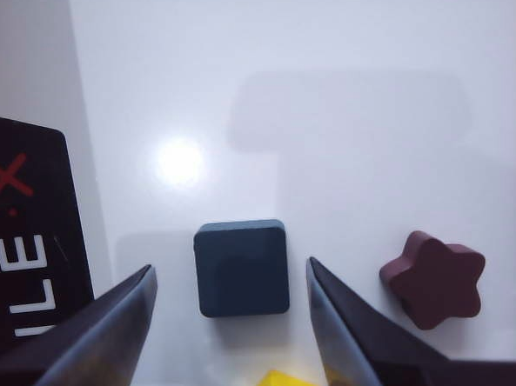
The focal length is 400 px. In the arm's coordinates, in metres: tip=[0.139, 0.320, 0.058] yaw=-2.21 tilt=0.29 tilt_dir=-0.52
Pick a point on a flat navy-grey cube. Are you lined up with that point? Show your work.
Flat navy-grey cube: pixel (241, 269)
Where the gripper would land: (230, 272)
Offset right in the image ≈ 0.004 m
Offset up in the image ≈ 0.002 m
Image right, in the arm's axes = (cos(yaw), sin(yaw)) = (cos(-2.21), sin(-2.21)) = (-0.597, -0.803)
Image up, in the arm's axes = (-sin(yaw), cos(yaw)) = (0.803, -0.597)
Move = offset right × image right + offset up × image up = 0.004 × (-0.597, -0.803) + 0.002 × (0.803, -0.597) = (-0.001, -0.004) m
New position = tip + move = (0.139, 0.320) + (-0.001, -0.004) = (0.138, 0.316) m
Distance to move = √((-0.001)² + (-0.004)²) = 0.004 m
Lined up (within 0.02 m)? 0.004 < 0.02, so yes
